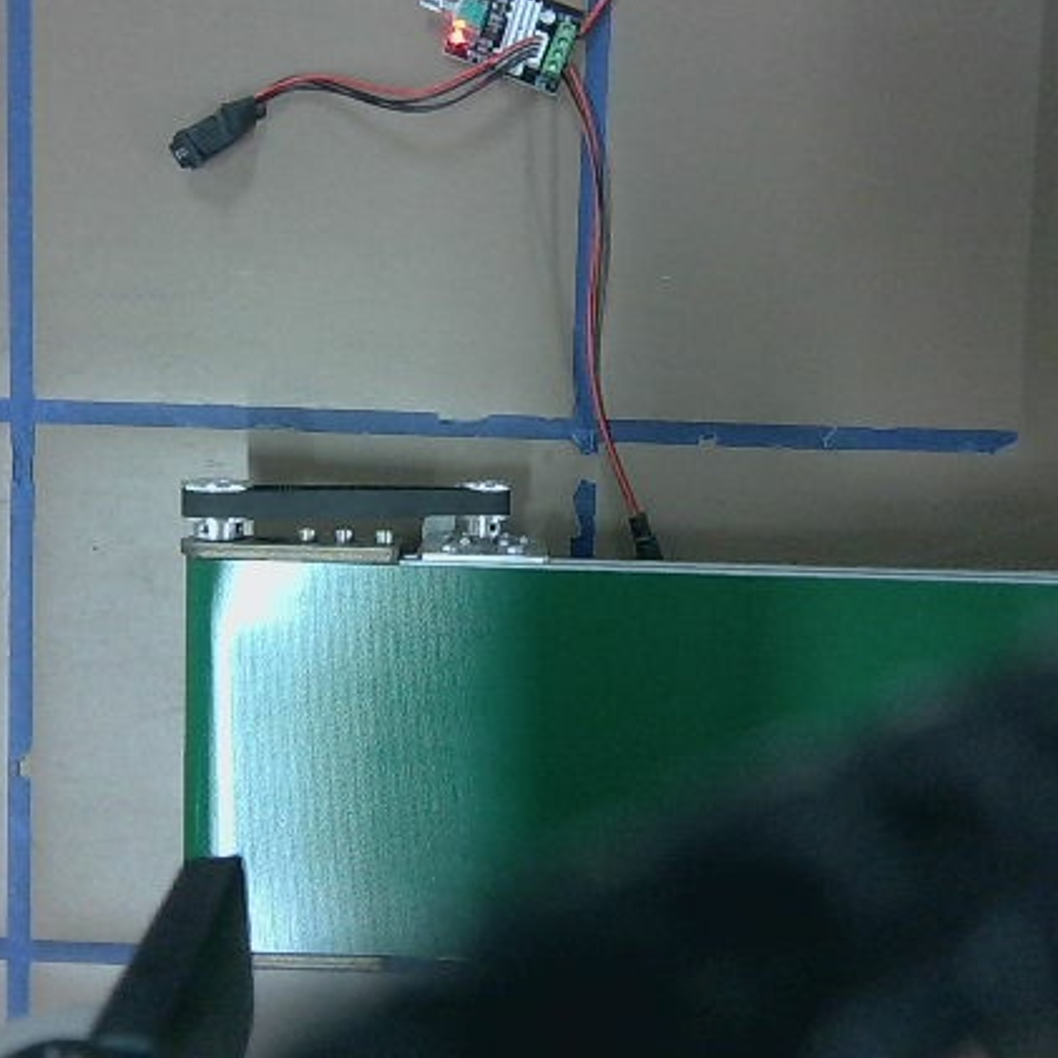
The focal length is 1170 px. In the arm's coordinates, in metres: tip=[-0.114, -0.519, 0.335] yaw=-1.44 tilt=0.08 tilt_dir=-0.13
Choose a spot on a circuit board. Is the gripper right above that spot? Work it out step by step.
Circuit board: pixel (491, 16)
Spot straight below the gripper: (527, 588)
Error right in the picture: about -0.008 m
Error up in the picture: about 0.228 m
Picture right, in the arm's axes = (cos(yaw), sin(yaw)) = (cos(-1.44), sin(-1.44)) = (0.130, -0.991)
Picture up, in the arm's axes = (-sin(yaw), cos(yaw)) = (0.991, 0.130)
Move = error right * picture right + error up * picture up = -0.008 * (0.130, -0.991) + 0.228 * (0.991, 0.130) = (0.225, 0.038) m
Target = tip + move = (-0.114, -0.519) + (0.225, 0.038) = (0.111, -0.481) m
Length of the move = sqrt(0.225^2 + 0.038^2) = 0.228 m
Lined up (within 0.02 m)? 0.228 >= 0.02, so no
